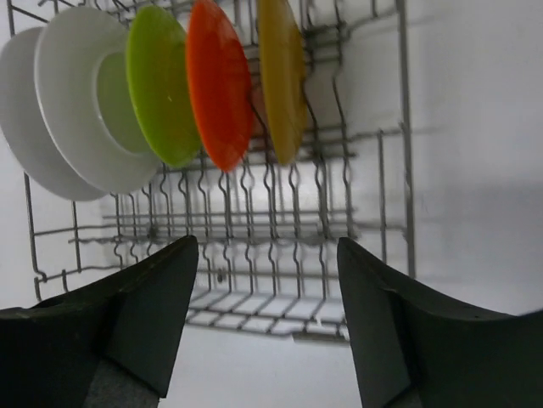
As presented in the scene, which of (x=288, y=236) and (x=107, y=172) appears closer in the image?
(x=107, y=172)

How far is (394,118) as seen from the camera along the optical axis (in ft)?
1.060

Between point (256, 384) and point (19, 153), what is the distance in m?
0.351

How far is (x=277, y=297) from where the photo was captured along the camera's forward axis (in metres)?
0.383

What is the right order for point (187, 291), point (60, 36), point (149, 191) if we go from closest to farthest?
1. point (187, 291)
2. point (60, 36)
3. point (149, 191)

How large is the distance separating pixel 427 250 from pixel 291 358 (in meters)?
0.195

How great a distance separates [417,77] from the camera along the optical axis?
313 millimetres

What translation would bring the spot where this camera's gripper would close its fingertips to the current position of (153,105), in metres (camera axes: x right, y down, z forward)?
(-0.102, -0.101, 0.134)

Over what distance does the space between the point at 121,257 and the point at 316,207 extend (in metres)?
0.295

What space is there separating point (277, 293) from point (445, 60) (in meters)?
0.292

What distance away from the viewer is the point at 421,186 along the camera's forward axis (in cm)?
31.9

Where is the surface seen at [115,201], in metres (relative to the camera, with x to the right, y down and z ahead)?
(-0.227, -0.001, 0.461)

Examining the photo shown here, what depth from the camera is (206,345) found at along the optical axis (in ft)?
1.397

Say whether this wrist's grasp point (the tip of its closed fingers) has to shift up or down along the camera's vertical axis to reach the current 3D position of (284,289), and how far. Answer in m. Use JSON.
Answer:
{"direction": "down", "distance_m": 0.080}

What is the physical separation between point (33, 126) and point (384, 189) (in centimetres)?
33.4

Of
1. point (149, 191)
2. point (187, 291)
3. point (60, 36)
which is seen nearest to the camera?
point (187, 291)

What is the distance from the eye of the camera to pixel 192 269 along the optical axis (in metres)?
0.142

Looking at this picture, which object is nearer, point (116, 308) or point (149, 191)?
point (116, 308)

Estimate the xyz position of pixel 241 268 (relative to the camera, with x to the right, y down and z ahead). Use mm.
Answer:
(-45, 78, 394)

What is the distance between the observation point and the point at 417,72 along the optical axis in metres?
0.313

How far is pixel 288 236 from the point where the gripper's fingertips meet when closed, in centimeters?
22.1

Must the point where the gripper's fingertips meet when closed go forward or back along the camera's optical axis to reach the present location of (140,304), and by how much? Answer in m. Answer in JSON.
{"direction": "back", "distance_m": 0.058}

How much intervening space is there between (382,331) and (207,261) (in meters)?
0.348

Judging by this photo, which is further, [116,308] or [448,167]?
[448,167]

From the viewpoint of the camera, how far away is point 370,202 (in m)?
0.336

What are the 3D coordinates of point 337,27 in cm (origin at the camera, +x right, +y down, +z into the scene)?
(5.8, -17.4, 33.2)

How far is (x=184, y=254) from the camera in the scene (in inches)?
5.17
